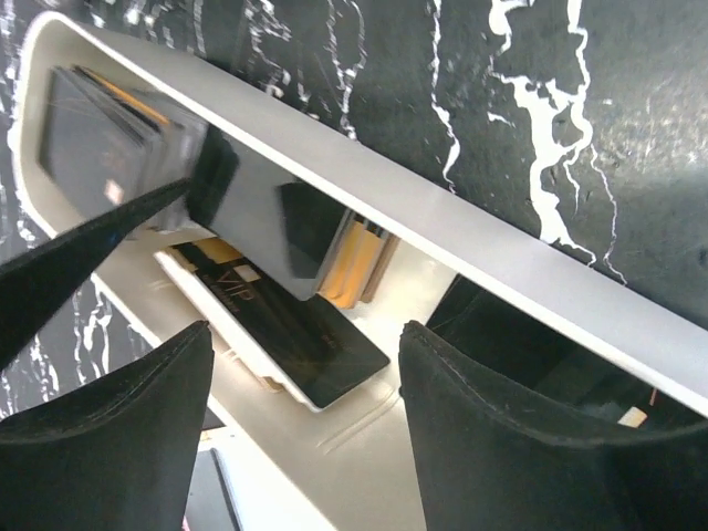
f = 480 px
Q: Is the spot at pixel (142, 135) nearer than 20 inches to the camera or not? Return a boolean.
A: True
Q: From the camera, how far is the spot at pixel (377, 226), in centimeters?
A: 19.3 centimeters.
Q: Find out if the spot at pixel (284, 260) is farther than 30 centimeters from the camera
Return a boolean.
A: False
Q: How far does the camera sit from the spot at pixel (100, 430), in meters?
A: 0.066 meters.
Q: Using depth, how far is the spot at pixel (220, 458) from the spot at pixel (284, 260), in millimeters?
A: 168 millimeters.
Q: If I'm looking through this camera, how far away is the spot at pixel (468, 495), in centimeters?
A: 8.7 centimeters.
